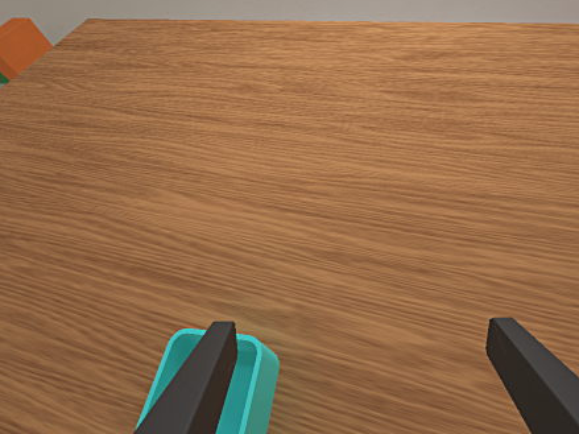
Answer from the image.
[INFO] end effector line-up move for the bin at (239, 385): left: 103 millimeters; down: 253 millimeters
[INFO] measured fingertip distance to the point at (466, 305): 356 millimeters
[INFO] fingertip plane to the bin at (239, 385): 226 millimeters
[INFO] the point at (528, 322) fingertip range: 373 millimeters
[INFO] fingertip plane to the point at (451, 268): 301 millimeters
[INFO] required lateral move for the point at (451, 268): right
